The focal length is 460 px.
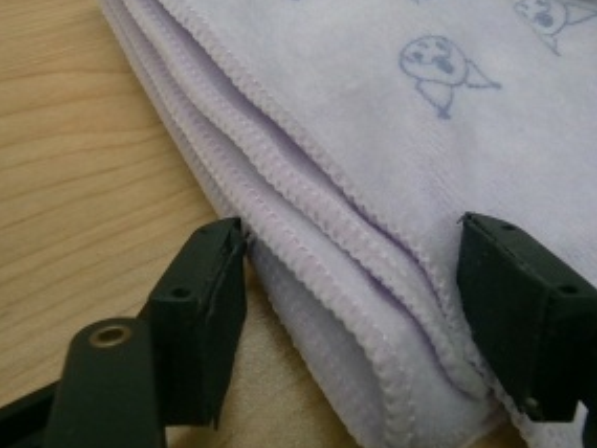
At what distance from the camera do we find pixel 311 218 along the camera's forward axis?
3.39 inches

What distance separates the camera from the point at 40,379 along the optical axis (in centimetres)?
9.7

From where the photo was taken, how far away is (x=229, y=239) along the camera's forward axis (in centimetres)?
8.5

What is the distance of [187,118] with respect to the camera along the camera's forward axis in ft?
0.331

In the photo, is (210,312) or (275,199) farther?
(275,199)

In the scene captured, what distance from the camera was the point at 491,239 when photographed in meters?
0.078

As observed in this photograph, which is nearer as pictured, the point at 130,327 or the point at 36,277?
the point at 130,327

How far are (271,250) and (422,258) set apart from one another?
2.7 centimetres

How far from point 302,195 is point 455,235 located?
3.1cm

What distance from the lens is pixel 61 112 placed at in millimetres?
133

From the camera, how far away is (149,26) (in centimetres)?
10.5

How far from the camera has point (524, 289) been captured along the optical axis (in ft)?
0.227

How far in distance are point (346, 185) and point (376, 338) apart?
28 mm

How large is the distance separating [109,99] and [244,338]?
0.277 ft

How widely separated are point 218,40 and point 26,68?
0.261 ft

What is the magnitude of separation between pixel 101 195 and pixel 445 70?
0.304ft

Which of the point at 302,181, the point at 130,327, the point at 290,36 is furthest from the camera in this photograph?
the point at 290,36

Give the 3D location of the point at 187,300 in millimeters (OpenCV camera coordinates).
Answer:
(-16, 11, 65)

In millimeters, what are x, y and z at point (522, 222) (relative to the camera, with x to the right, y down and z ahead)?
(46, 0, 92)

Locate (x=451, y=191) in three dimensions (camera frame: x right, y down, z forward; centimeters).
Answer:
(3.1, -0.7, 9.2)

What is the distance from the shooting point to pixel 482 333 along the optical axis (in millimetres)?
80

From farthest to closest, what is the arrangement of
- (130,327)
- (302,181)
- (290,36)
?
(290,36), (302,181), (130,327)

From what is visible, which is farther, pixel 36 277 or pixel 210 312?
pixel 36 277
